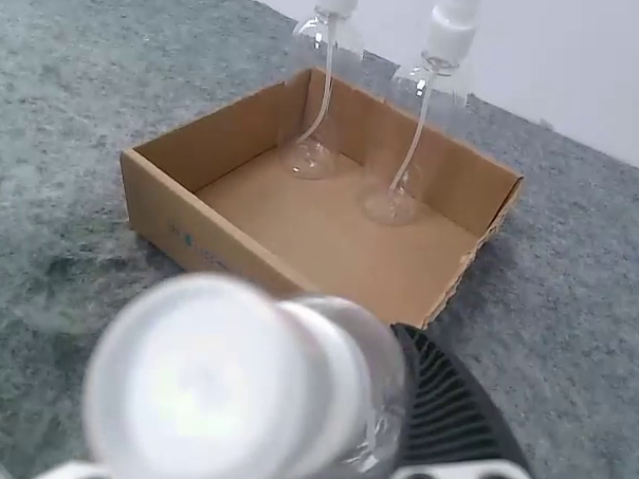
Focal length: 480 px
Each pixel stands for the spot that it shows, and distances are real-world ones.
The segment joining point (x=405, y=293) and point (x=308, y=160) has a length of 11.9 cm.
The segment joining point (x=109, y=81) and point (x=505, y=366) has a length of 32.8 cm.
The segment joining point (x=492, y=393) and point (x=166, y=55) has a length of 34.9 cm.
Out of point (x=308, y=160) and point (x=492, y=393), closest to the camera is point (x=492, y=393).
